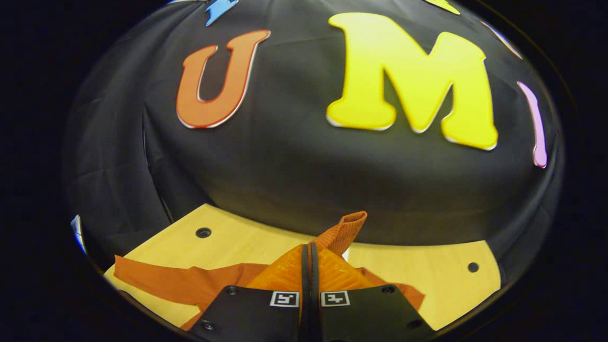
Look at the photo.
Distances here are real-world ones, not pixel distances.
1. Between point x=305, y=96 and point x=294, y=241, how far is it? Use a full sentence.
A straight line from point x=294, y=241 to point x=305, y=96 would be 41.0 cm long.
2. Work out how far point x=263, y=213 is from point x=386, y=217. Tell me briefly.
The estimated distance from point x=386, y=217 to point x=263, y=213 is 32.9 cm.
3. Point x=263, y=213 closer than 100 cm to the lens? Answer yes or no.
yes
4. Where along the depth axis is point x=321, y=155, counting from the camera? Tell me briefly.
The camera is separated from point x=321, y=155 by 31.6 cm.
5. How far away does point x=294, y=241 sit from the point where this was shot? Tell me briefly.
Looking through the camera, point x=294, y=241 is about 43.5 cm away.
